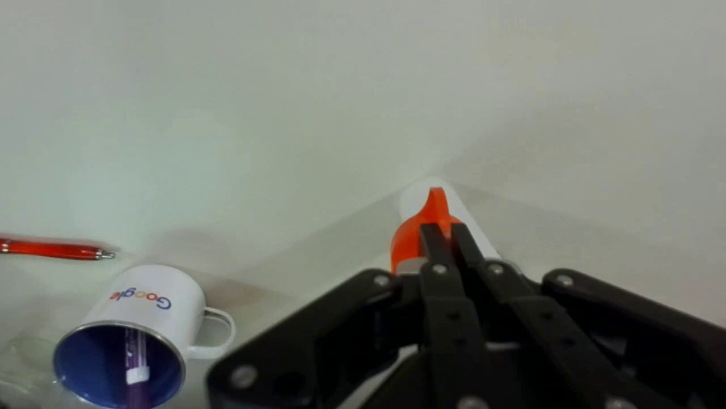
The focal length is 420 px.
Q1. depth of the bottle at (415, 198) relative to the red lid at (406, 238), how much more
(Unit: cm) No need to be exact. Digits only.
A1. 18

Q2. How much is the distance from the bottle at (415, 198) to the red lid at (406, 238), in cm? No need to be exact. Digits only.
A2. 18

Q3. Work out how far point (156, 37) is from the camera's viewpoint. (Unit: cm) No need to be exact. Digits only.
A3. 31

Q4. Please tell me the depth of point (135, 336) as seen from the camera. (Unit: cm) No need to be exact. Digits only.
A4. 36

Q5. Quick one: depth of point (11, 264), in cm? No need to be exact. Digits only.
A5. 38

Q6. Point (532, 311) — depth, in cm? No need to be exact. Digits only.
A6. 10

